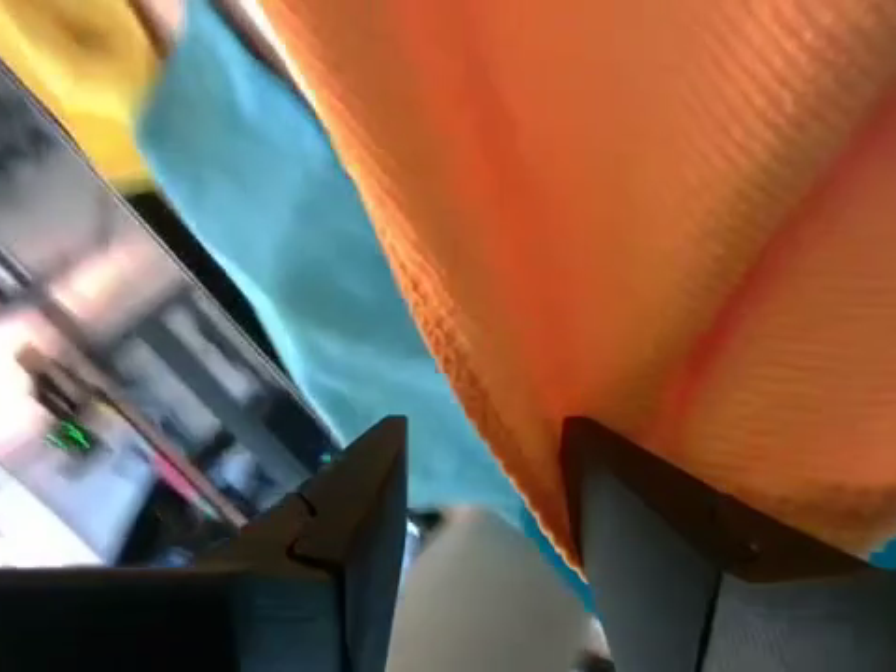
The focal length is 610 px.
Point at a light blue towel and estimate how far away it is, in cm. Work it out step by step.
Position in the image: (254, 183)
Endpoints: (170, 56), (485, 507)
Size in pixels = √((485 − 170)² + (507 − 56)²) = 550 px
True size ≈ 25.2 cm
Depth = focal length × true size / size in pixels = 610 × 25.2 / 550 = 27.9 cm
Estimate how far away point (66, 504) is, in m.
3.135
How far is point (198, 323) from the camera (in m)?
3.249
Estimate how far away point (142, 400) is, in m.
3.195
